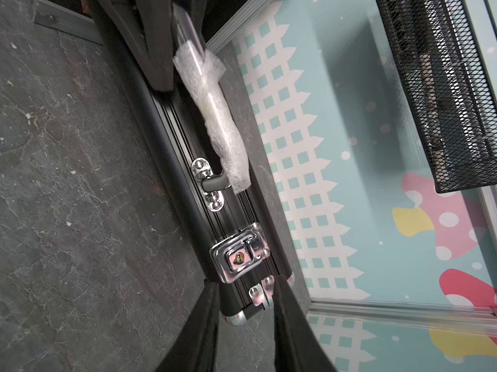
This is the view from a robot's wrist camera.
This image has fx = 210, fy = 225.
In the wrist camera view, aligning the jaws with the black case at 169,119 takes a move of 5 centimetres to the left and 6 centimetres up.
The axial distance from the jaws to the metal latch at 242,251 is 5 centimetres.
The forward offset of the black case from the gripper's fingertips along the gripper's pointing direction is 8 centimetres.
